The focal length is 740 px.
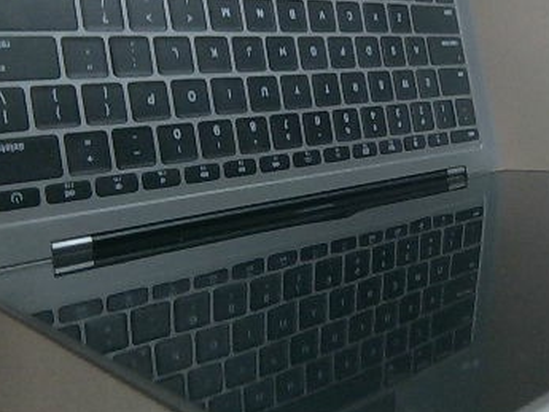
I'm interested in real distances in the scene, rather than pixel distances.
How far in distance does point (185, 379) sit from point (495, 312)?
71mm

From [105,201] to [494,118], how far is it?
0.262m

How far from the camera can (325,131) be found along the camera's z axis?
1.191 feet

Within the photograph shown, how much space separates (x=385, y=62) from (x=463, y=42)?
0.073m

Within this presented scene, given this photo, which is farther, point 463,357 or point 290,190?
point 290,190

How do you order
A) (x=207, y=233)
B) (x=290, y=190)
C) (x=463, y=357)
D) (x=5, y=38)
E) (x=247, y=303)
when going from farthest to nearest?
1. (x=290, y=190)
2. (x=207, y=233)
3. (x=5, y=38)
4. (x=247, y=303)
5. (x=463, y=357)

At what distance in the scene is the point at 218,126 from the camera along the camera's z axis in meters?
0.329

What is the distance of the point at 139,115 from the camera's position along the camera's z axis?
1.012ft

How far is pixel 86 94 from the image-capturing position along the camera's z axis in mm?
297

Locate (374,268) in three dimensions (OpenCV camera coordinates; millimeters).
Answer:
(31, 19, 226)

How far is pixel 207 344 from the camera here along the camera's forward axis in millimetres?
172

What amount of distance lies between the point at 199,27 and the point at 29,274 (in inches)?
5.02

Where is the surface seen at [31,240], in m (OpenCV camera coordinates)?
(-0.087, 0.012, 0.282)

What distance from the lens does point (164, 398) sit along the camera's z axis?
14.5 cm

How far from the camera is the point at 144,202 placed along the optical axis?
1.007ft

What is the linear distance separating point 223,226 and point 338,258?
0.301 feet

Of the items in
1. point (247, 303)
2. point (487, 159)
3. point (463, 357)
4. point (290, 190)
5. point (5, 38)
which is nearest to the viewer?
point (463, 357)

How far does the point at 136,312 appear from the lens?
20.4 centimetres

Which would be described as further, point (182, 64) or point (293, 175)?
point (293, 175)

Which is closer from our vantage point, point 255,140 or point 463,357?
point 463,357

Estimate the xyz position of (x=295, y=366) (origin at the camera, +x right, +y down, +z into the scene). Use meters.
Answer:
(0.004, 0.032, 0.153)

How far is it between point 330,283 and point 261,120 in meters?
0.145

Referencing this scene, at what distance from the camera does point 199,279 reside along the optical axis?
0.778 feet
